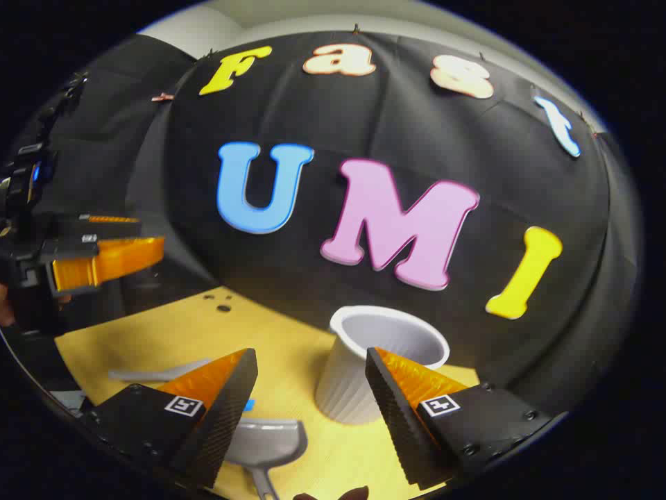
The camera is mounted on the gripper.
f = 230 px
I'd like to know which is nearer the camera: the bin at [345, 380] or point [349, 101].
The bin at [345, 380].

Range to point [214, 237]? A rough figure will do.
It's 0.79m away.

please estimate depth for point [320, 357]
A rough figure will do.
0.59m.

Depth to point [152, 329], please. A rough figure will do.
0.42m from the camera.

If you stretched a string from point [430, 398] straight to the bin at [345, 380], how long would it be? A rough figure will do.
approx 0.28m

